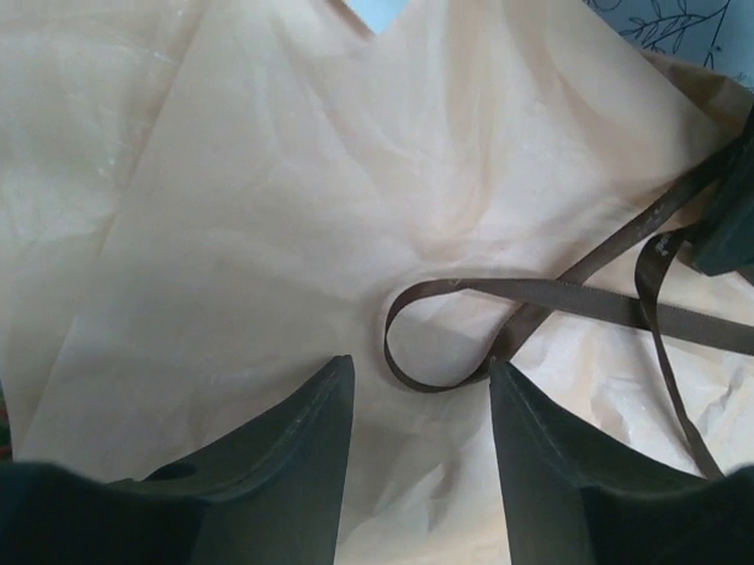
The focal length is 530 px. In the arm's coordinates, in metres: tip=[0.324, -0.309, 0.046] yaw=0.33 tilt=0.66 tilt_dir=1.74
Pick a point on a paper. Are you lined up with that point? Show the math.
Paper: at (362, 163)
Going straight down, the gripper lands at: (420, 355)
Error right in the image ≈ -0.016 m
Error up in the image ≈ 0.056 m
Image right, in the arm's axes = (cos(yaw), sin(yaw)) = (cos(0.33), sin(0.33)) = (0.946, 0.324)
Image up, in the arm's axes = (-sin(yaw), cos(yaw)) = (-0.324, 0.946)
Move = error right × image right + error up × image up = -0.016 × (0.946, 0.324) + 0.056 × (-0.324, 0.946) = (-0.033, 0.048) m
Target = tip + move = (0.324, -0.309) + (-0.033, 0.048) = (0.291, -0.261) m
Distance to move = √((-0.033)² + 0.048²) = 0.058 m
Lined up (within 0.02 m)? 0.058 ≥ 0.02, so no
